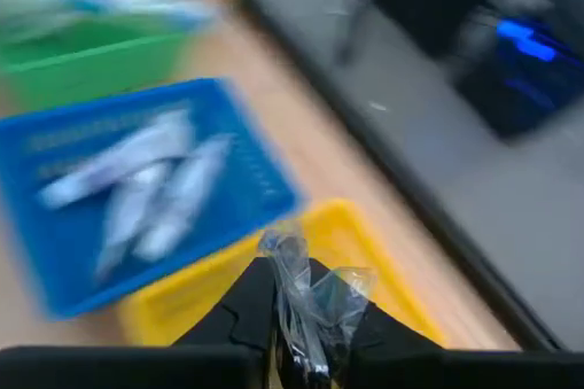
Hit the blue bin at (32, 144) from its right side, as seen in the image: would it move toward the picture's middle? Answer: no
Someone sharing the camera's viewpoint is told to glance toward the blue bin at (32, 144). With 12 o'clock straight ahead, should they glance nearer 3 o'clock or 9 o'clock? Answer: 9 o'clock
